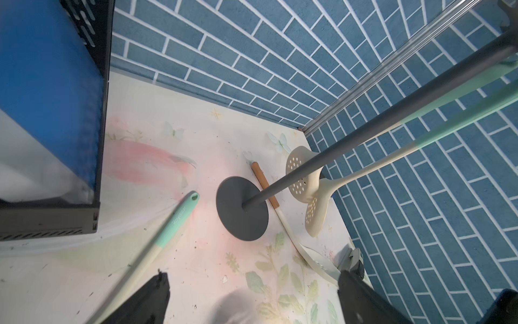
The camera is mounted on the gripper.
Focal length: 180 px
[INFO] finger-to-pole at <439, 82> gap: 10 inches.
